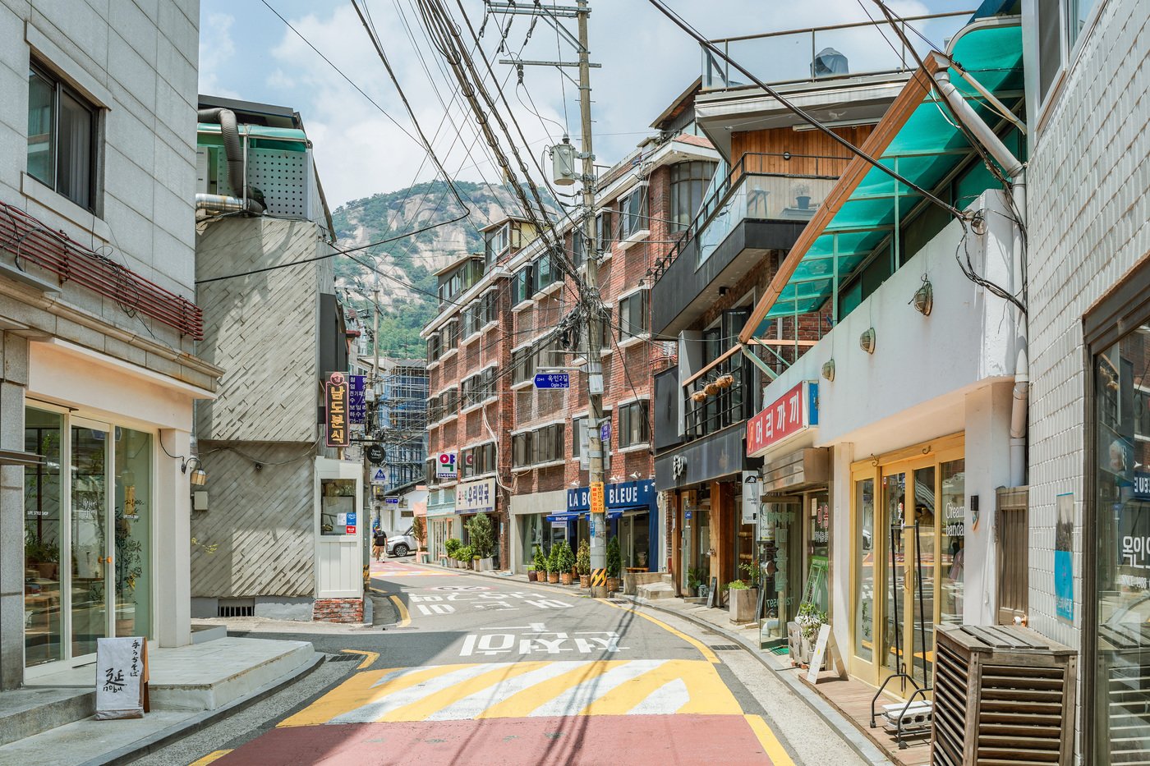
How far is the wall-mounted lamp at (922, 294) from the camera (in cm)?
876.6
